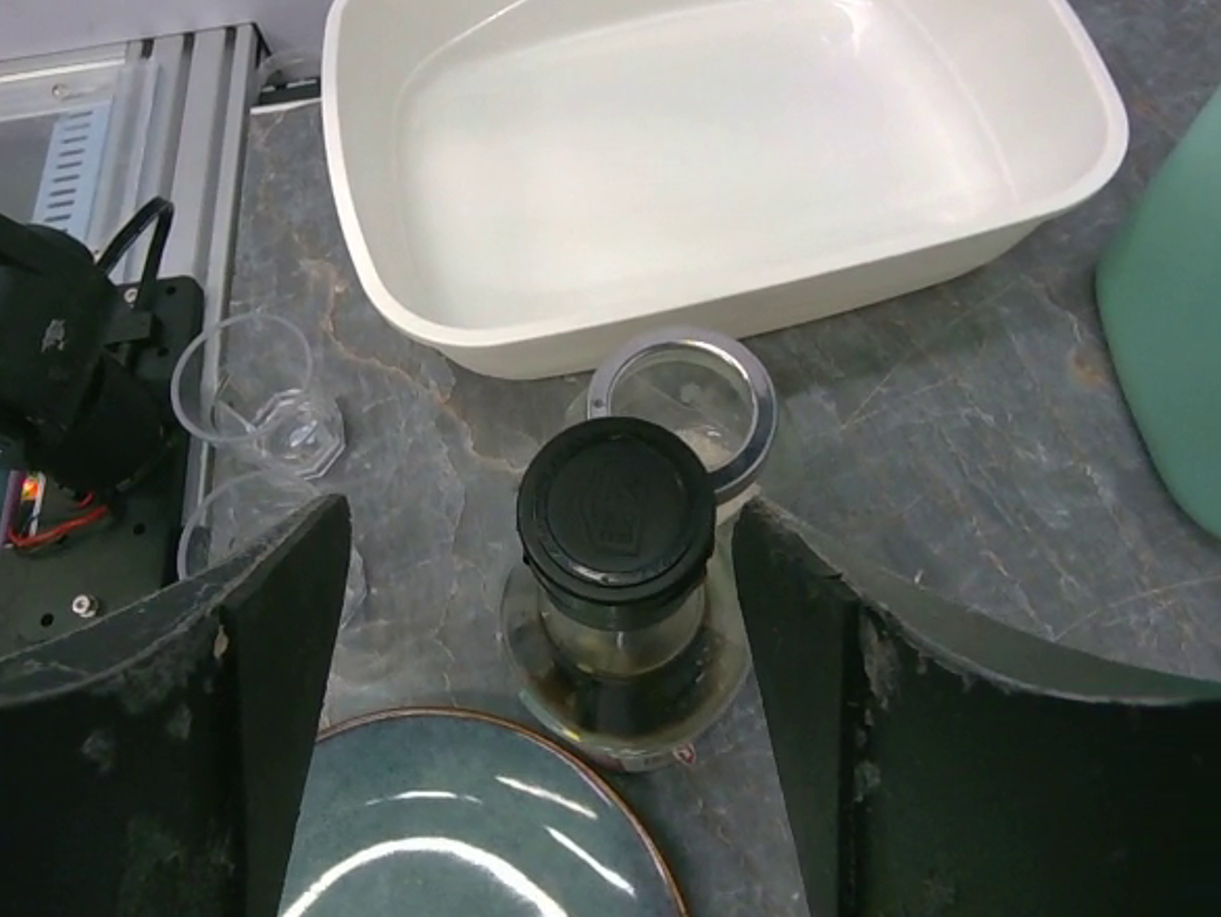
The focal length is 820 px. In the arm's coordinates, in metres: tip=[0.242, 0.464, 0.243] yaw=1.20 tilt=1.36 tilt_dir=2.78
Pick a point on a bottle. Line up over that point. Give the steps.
Bottle: pixel (619, 542)
Spot straight below the gripper: (538, 517)
Gap right in the image ~ 0.015 m
Gap up in the image ~ -0.013 m
Image right, in the arm's axes = (cos(yaw), sin(yaw)) = (cos(1.20), sin(1.20)) = (0.362, 0.932)
Image up, in the arm's axes = (-sin(yaw), cos(yaw)) = (-0.932, 0.362)
Move = gap right * image right + gap up * image up = 0.015 * (0.362, 0.932) + (-0.013) * (-0.932, 0.362) = (0.018, 0.009) m
Target = tip + move = (0.242, 0.464) + (0.018, 0.009) = (0.260, 0.473) m
Distance to move = sqrt(0.018**2 + 0.009**2) = 0.02012 m
Lined up already (within 0.02 m)? 0.02012 >= 0.02, so no
